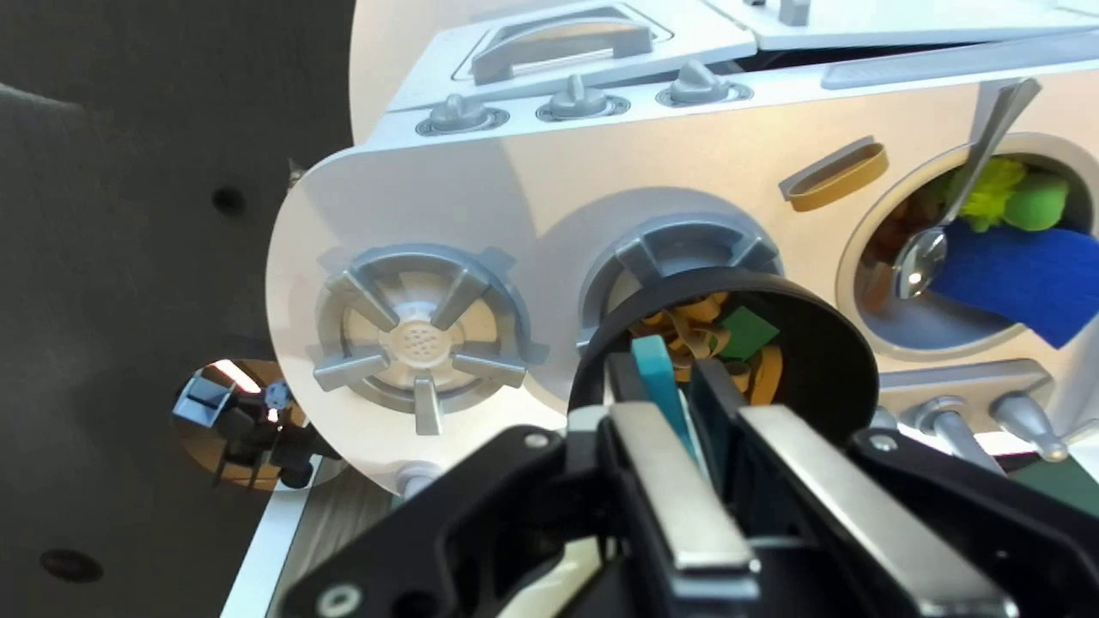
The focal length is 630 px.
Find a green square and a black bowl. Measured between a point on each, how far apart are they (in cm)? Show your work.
Green square: at (747, 333), depth ≈ 37.3 cm
Black bowl: at (824, 370), depth ≈ 36.6 cm
Difference across the image ≈ 4.8 cm
Depth difference = 37.3 − 36.6 = 0.7 cm
Straight-line distance = √(difference across the image² + depth difference²) = √(4.8² + 0.7²) = 4.9 cm
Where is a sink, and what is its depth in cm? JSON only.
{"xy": [923, 330], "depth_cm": 44.8}
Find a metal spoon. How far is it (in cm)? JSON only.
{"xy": [975, 171], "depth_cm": 36.5}
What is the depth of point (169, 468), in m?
2.052
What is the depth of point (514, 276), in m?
0.398
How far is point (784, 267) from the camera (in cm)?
40.3
